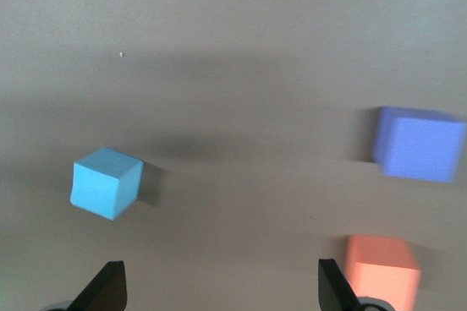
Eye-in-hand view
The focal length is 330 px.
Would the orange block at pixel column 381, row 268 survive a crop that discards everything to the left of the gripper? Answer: Yes
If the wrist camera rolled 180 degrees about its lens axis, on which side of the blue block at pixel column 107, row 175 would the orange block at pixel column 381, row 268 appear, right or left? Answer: Left
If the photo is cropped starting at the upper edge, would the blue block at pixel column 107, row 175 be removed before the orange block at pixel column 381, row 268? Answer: Yes
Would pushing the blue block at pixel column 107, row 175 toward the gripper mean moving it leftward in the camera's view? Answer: No
